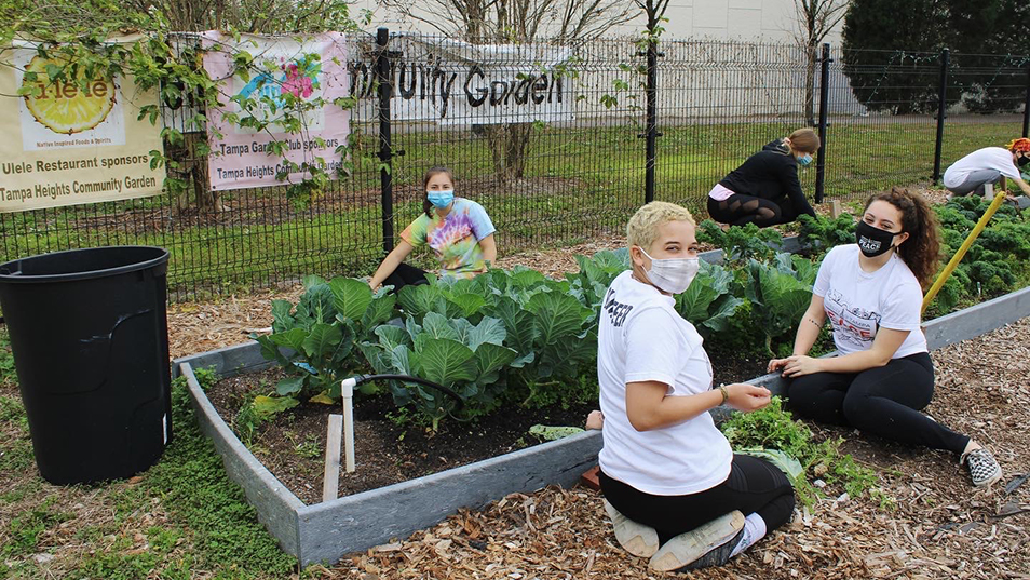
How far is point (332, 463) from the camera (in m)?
3.375
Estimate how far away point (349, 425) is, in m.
3.546
